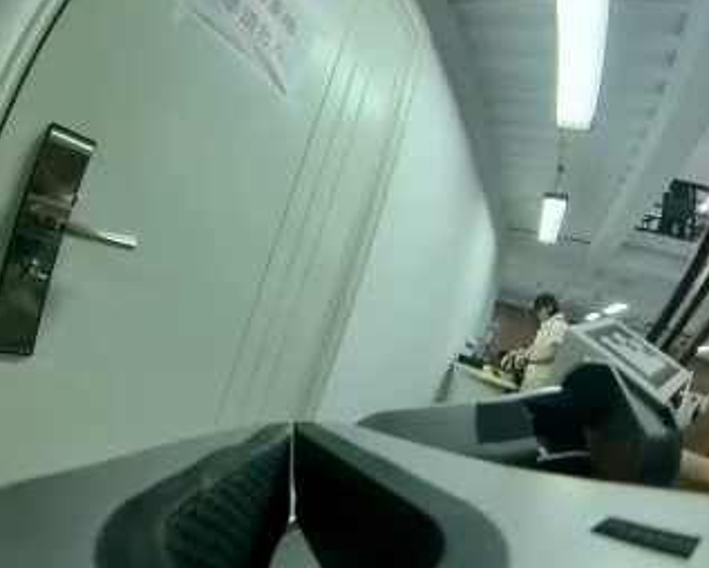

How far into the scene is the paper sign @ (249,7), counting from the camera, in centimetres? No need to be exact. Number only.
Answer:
50
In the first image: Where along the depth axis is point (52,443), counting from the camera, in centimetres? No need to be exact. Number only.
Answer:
39
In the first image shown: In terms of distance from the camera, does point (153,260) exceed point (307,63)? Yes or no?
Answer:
no
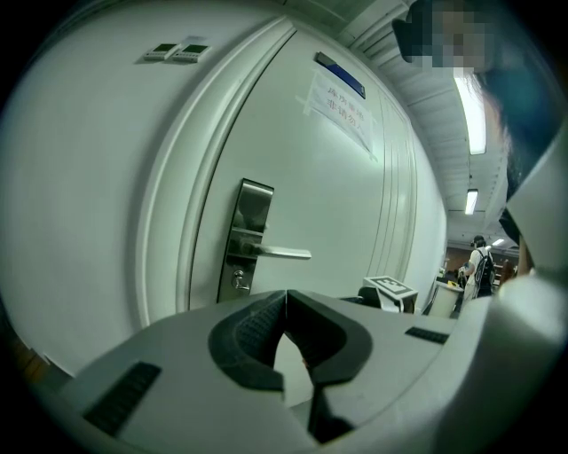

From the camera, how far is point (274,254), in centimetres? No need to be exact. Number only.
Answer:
23
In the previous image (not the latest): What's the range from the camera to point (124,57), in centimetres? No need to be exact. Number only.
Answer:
35
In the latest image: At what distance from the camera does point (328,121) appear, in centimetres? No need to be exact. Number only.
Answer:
33
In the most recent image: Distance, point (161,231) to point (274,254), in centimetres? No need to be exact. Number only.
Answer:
21
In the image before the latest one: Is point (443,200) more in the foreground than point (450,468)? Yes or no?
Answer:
no
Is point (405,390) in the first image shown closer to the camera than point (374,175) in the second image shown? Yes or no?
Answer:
no
